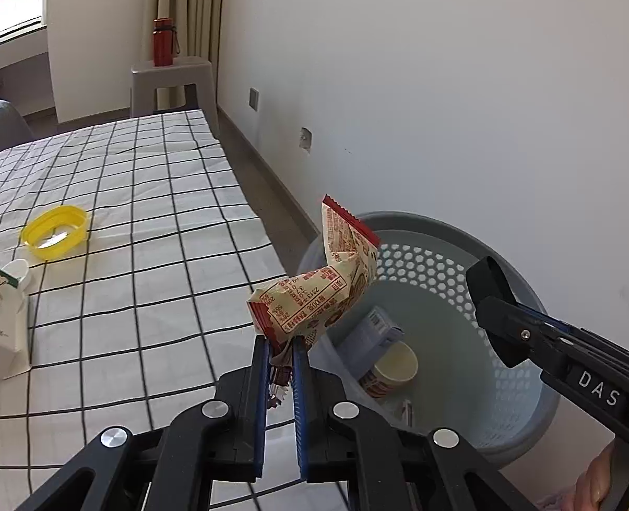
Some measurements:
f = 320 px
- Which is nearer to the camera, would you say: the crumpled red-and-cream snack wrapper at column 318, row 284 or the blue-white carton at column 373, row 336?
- the crumpled red-and-cream snack wrapper
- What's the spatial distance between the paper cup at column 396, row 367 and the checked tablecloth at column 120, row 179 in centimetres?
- 43.4 cm
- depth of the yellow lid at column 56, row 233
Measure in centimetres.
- 25.7 cm
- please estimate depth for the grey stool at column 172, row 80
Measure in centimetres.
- 87.2 cm
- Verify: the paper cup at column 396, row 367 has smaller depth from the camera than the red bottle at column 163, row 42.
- yes
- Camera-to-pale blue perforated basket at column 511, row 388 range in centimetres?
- 26.6 cm
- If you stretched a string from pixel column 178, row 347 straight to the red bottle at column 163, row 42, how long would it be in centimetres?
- 110.6 cm
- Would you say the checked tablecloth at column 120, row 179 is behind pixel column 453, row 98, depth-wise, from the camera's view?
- no
